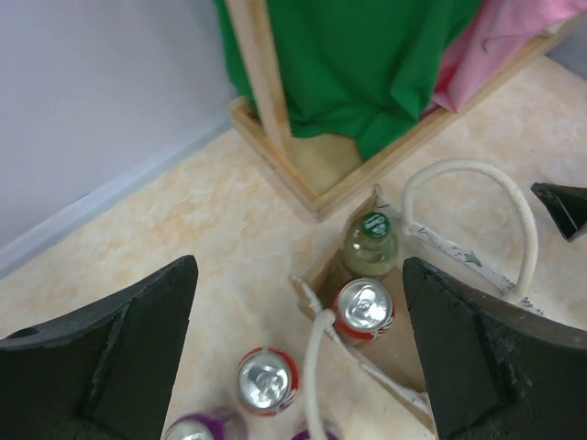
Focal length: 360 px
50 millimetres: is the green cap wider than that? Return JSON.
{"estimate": false}

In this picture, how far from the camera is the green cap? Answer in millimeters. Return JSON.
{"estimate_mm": 337}

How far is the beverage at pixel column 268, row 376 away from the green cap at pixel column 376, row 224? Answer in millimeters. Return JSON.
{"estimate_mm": 179}

